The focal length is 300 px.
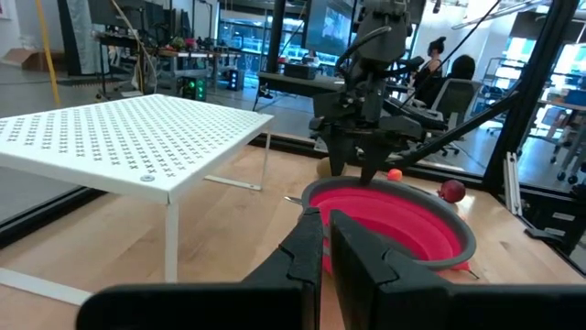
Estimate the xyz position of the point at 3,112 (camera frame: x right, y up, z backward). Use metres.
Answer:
(-2.914, 0.557, -2.929)

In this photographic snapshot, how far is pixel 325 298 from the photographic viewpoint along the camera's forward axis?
1.048ft

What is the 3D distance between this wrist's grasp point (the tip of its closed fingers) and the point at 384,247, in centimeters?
3.8

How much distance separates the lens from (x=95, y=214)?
1.302 ft

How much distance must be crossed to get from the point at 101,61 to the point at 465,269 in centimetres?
520.5

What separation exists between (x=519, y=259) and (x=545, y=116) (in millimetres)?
4998

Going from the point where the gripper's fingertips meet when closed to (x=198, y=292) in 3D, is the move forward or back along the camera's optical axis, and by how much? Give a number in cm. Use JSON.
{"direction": "back", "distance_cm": 7.4}

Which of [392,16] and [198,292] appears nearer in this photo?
[198,292]

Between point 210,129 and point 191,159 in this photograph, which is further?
point 210,129

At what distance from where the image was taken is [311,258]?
2.68 inches

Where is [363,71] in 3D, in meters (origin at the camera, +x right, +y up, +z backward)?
(0.092, 0.130, -0.401)

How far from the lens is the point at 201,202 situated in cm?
47.6

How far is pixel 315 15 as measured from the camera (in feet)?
3.578

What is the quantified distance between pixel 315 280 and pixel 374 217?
0.388 meters

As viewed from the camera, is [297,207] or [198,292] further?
[297,207]

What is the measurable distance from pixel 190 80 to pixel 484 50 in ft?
13.166

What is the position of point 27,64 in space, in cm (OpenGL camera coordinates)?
(-419.7, 161.8, -458.8)

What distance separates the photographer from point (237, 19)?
4.233m

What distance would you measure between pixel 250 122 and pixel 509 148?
618mm

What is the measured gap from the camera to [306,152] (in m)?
0.772

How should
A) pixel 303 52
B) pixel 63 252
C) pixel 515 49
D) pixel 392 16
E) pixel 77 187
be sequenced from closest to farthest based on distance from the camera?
1. pixel 63 252
2. pixel 392 16
3. pixel 77 187
4. pixel 303 52
5. pixel 515 49

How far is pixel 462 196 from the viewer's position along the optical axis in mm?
619

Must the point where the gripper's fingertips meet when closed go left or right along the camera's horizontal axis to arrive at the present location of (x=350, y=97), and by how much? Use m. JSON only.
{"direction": "right", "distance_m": 0.064}

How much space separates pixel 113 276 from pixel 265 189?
0.293 metres

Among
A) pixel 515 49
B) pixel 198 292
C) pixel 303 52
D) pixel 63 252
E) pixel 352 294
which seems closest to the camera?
pixel 198 292

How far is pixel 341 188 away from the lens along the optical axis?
1.408 ft

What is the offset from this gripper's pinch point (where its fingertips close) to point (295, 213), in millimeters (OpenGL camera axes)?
(-10, -54, -376)
